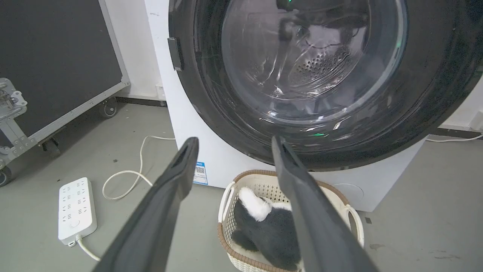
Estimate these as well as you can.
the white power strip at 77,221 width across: 11.2 cm.
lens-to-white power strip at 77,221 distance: 53.8 cm.
